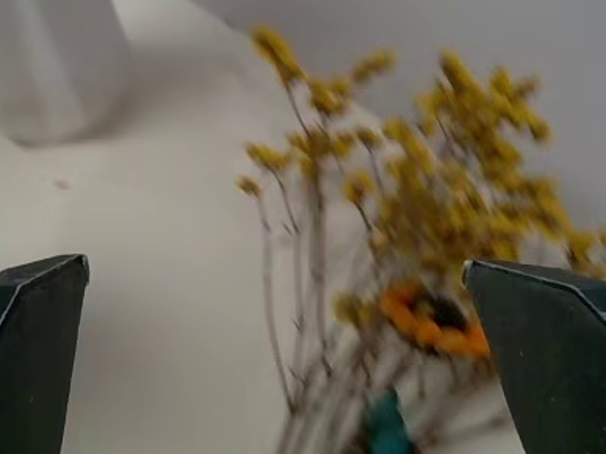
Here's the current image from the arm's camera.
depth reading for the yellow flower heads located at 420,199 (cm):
21.1
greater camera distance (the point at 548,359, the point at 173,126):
point at 173,126
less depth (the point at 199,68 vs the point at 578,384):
point at 578,384
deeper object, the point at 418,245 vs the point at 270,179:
point at 270,179
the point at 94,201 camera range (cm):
26.3
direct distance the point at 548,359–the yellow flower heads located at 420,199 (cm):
12.8
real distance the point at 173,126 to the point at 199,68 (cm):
4.4
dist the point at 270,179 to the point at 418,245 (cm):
8.9
